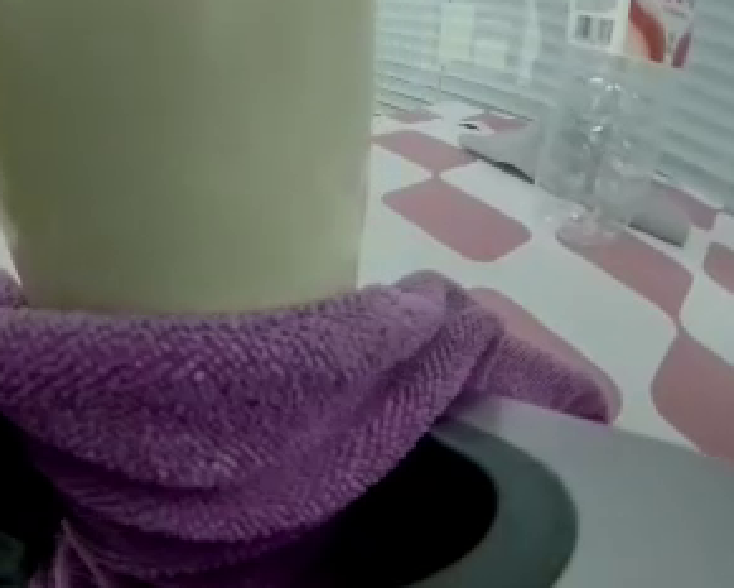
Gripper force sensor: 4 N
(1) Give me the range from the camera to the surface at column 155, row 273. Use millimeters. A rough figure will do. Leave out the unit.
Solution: 59
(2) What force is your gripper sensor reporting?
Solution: 4 N
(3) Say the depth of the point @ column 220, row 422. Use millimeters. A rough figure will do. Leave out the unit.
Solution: 63
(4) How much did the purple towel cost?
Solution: I can't tell what the towel cost from a photo.
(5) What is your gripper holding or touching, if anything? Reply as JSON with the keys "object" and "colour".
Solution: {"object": "towel", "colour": "purple"}
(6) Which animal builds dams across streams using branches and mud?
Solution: The beaver
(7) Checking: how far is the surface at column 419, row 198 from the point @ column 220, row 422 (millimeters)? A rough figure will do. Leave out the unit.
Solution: 228
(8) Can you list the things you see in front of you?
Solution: I see a purple towel, a large pale greenish cylinder, a clear bottle lying or standing on a pink and white checked surface, and light slatted blinds behind.
